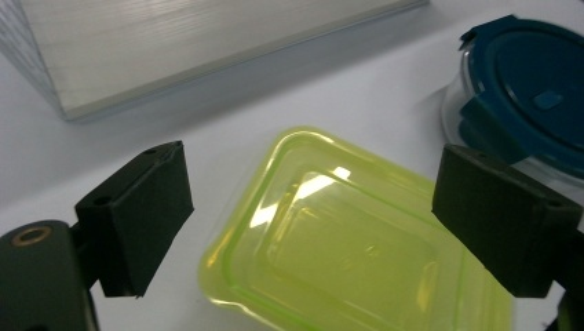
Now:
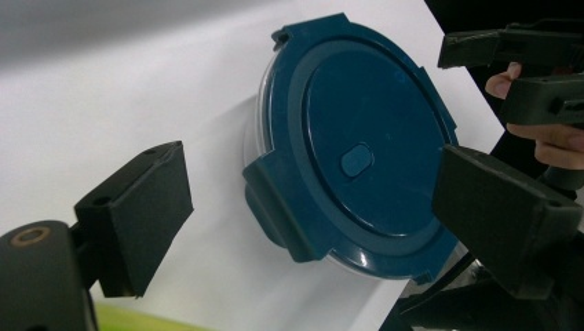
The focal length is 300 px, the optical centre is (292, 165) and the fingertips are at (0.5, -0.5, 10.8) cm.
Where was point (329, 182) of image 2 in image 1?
[527, 113]
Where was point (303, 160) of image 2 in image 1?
[504, 99]
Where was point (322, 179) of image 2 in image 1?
[521, 110]
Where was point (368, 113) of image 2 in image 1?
[549, 72]
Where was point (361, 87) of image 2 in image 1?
[538, 57]
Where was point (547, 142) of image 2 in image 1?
out of view
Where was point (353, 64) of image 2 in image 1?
[528, 43]
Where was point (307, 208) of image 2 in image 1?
[514, 125]
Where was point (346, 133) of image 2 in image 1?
[533, 84]
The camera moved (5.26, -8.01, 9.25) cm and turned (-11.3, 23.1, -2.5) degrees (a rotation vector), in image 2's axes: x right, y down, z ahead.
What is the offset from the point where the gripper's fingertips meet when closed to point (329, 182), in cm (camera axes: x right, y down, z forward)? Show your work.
Same point in image 1: (527, 113)
Lens distortion: small
With the camera's turn undone = (527, 113) rotated by (11.3, -23.1, 2.5) degrees = (381, 72)
Disparity in y = 72 - 182 = -110 px
Pixels from centre = 72 - 165 = -93 px
Depth = (focal length * move down - pixels from centre * move ahead) / disparity = (300 * (-8.01) - (-93) * 9.25) / (-110) = (-2403 - (-860.25)) / (-110) = -1542.75 / (-110) = 14.0 cm
Right of the camera = (x - centre x) * depth / focal length = (329 - 292) * 14.0 / 300 = 1.7 cm
Down from the camera = (y - centre y) * depth / focal length = (182 - 165) * 14.0 / 300 = 0.8 cm
Offset = (right, down, depth) - fingertips = (1.7, 0.8, 14.0) - (0.5, -0.5, 10.8) = (1.2, 1.3, 3.2) cm
If I closed now, would that point be between the fingertips? no
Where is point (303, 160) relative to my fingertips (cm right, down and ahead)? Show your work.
Same point in image 1: (504, 99)
Lens distortion: small
With the camera's turn undone = (504, 99) rotated by (11.3, -23.1, 2.5) degrees = (366, 56)
Disparity in y = 56 - 160 = -104 px
Pixels from centre = 56 - 165 = -109 px
Depth = (focal length * move down - pixels from centre * move ahead) / disparity = (300 * (-8.01) - (-109) * 9.25) / (-104) = (-2403 - (-1008.25)) / (-104) = -1394.75 / (-104) = 13.4 cm
Right of the camera = (x - centre x) * depth / focal length = (303 - 292) * 13.4 / 300 = 0.5 cm
Down from the camera = (y - centre y) * depth / focal length = (160 - 165) * 13.4 / 300 = -0.2 cm
Offset = (right, down, depth) - fingertips = (0.5, -0.2, 13.4) - (0.5, -0.5, 10.8) = (0.0, 0.3, 2.6) cm
If I closed now, would that point be between the fingertips? no
